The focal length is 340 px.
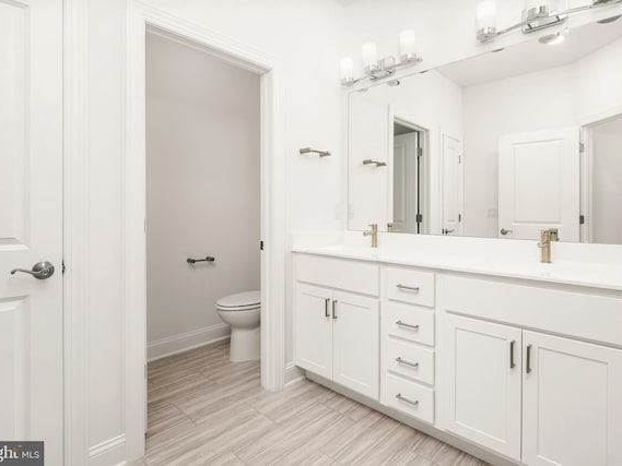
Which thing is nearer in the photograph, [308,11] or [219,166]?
[308,11]

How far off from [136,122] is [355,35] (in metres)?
1.78

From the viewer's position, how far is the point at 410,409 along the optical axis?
1.68m

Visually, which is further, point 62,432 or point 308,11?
point 308,11

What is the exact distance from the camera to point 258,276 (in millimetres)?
3473

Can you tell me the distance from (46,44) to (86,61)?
0.43 ft

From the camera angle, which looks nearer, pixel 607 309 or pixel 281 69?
pixel 607 309

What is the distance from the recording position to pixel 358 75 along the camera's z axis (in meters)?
2.55

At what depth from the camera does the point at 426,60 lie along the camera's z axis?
2.15 meters

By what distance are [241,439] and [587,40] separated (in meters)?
2.58

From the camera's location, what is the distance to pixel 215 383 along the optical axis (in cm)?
229

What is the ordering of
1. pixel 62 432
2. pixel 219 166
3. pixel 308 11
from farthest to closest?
pixel 219 166, pixel 308 11, pixel 62 432

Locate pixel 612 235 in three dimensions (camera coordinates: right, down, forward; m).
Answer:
(1.39, 0.01, 1.53)

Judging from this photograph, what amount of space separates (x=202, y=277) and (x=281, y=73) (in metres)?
1.81

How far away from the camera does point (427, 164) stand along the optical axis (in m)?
2.22

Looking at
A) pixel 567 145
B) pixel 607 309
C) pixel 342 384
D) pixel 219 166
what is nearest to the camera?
pixel 607 309

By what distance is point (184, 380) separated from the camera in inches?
92.2

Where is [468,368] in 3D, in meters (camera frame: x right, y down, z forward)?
(0.69, 0.59, 1.47)

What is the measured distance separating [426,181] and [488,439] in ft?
4.81

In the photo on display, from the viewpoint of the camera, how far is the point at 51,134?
1354 millimetres

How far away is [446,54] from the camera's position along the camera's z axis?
2057 millimetres

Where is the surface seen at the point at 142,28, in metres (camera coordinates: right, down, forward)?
(-0.77, -0.93, 1.57)

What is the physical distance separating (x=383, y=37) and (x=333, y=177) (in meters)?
1.02
